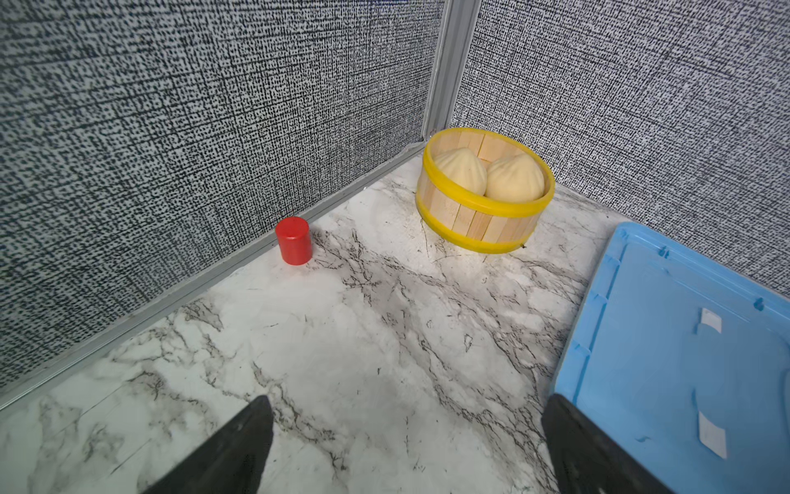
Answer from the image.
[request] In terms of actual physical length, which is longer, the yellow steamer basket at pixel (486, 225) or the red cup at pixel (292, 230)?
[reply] the yellow steamer basket
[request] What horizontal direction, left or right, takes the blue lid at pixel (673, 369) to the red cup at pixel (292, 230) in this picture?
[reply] left
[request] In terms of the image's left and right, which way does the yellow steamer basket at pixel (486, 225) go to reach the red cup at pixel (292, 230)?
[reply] left
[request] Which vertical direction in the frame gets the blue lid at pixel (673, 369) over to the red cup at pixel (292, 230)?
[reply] up
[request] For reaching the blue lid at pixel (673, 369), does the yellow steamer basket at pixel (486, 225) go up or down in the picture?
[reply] down
